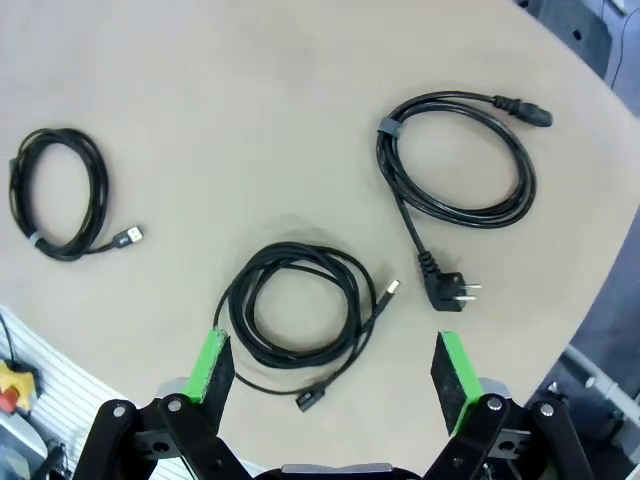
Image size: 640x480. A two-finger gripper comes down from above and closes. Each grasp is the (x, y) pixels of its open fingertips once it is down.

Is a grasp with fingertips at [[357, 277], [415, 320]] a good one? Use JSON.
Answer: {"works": false, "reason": "finger_hits_object"}

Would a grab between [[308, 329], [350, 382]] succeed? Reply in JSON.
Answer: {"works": true}

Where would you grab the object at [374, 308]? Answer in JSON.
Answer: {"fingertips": [[328, 321], [381, 329]]}

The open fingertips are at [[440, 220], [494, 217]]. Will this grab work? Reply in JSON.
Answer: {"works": false, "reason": "too_narrow"}

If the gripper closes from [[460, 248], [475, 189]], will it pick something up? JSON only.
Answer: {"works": true}

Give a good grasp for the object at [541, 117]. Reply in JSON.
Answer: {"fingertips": [[451, 236], [460, 195]]}

